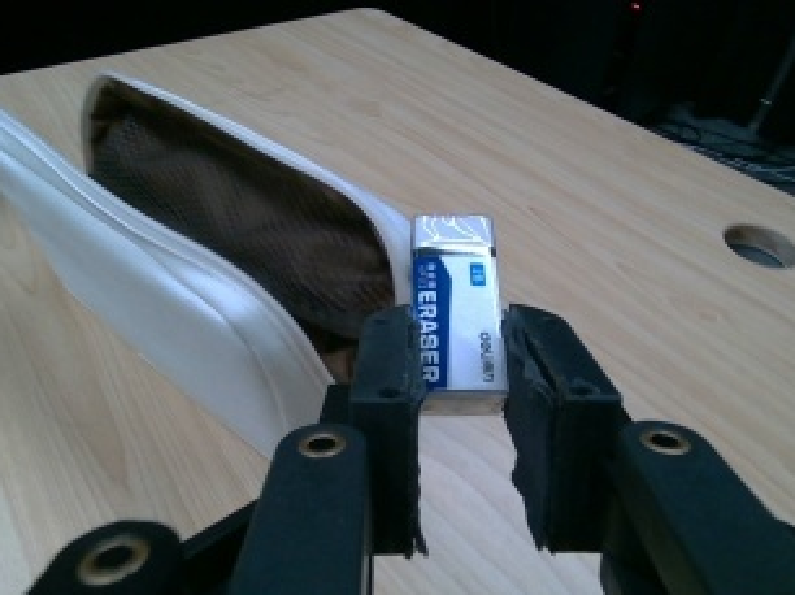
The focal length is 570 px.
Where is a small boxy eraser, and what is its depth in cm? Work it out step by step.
Location: (455, 313)
Opposite edges: (414, 307), (499, 303)
Span in the image = sqrt((499 - 414)**2 + (307 - 303)**2) = 85 px
Real span ~ 1.4 cm
Distance = focal length * real span / span in the image = 570 * 1.4 / 85 = 9.4 cm
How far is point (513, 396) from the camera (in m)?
0.085
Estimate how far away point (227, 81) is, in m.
0.518
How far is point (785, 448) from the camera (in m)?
0.262
